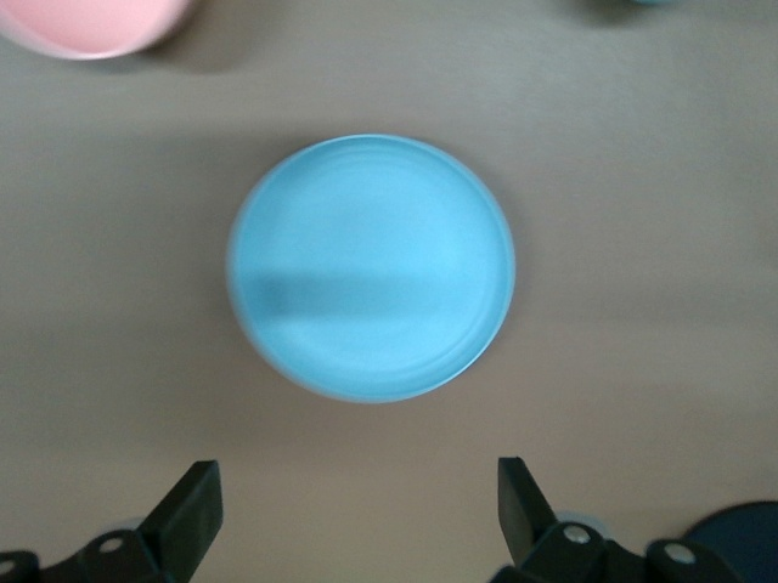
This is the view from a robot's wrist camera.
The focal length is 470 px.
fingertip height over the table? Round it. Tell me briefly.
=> The tool tip's height over the table is 8 inches.
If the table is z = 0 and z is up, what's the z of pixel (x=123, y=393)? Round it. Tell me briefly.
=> Measured up from the table, pixel (x=123, y=393) is at 0 inches.
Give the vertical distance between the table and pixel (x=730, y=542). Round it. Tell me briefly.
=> Pixel (x=730, y=542) is 1 inch above the table.
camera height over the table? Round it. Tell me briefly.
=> The lens's height over the table is 13 inches.
